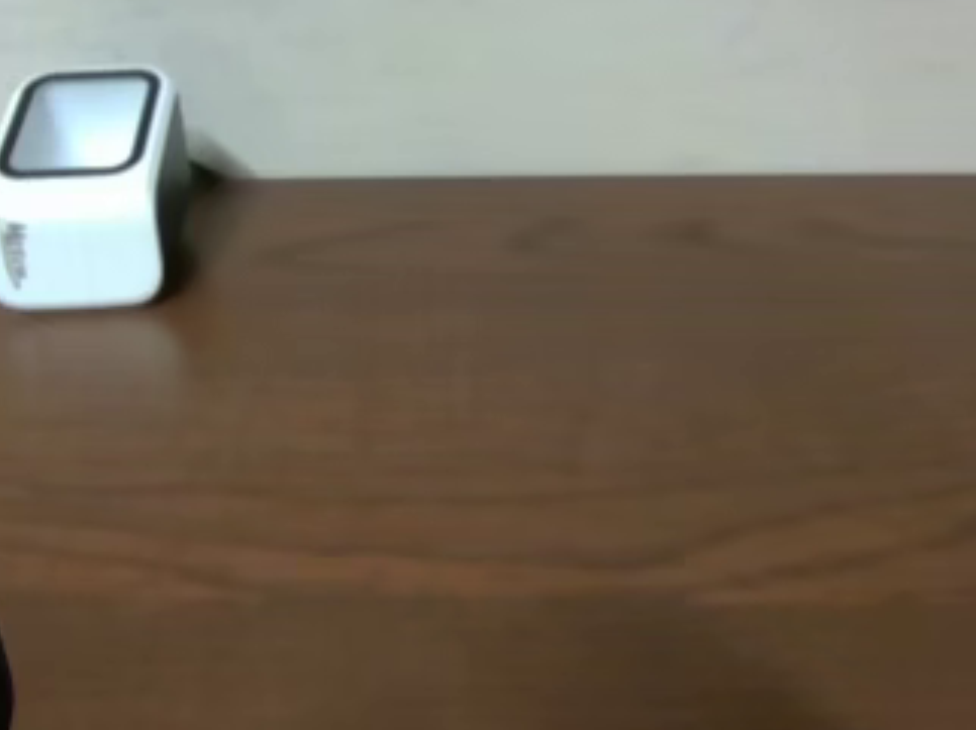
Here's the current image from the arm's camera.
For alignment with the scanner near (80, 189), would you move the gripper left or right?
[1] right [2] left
2
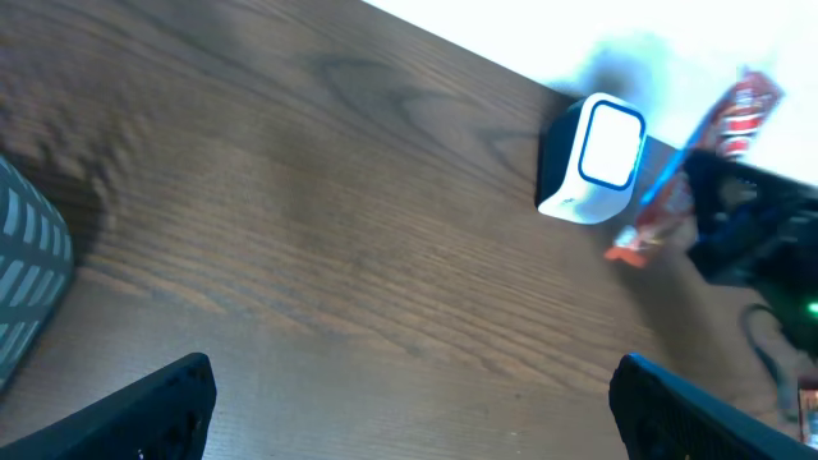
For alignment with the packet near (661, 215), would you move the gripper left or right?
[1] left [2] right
2
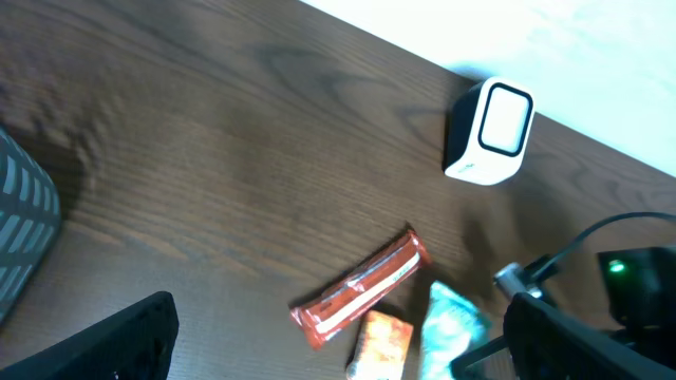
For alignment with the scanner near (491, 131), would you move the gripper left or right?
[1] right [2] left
1
